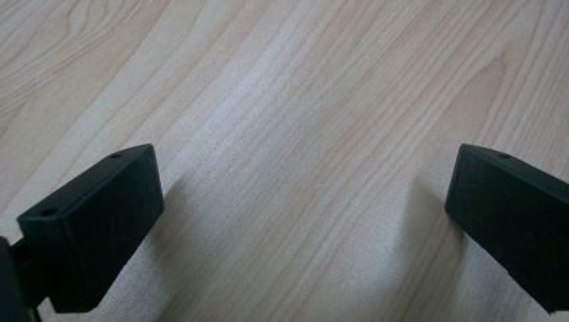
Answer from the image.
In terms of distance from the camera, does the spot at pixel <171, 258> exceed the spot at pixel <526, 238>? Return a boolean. true
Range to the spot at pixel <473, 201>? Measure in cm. 7.7
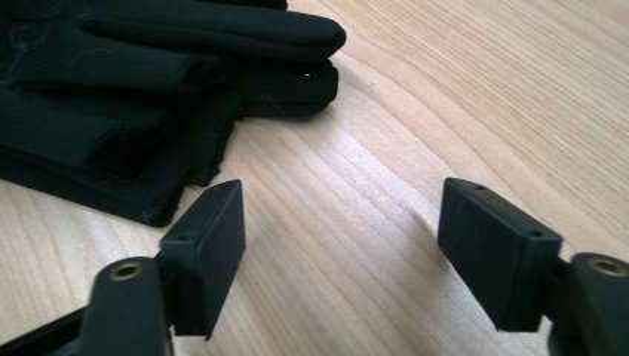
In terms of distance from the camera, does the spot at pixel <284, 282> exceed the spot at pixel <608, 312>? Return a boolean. true
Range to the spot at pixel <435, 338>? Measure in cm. 9.7
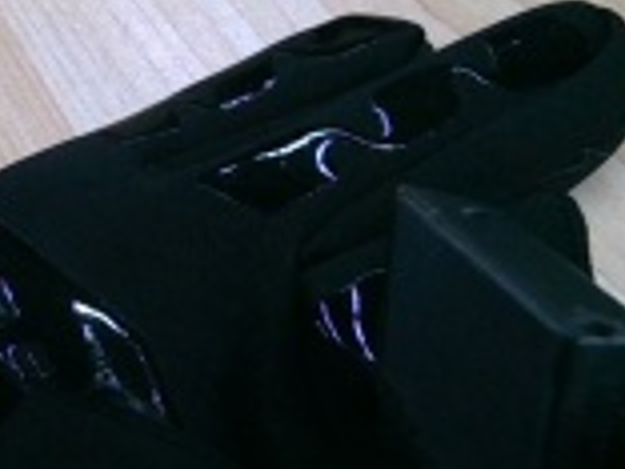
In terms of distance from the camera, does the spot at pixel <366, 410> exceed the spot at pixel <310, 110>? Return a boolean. false
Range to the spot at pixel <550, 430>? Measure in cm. 7.6
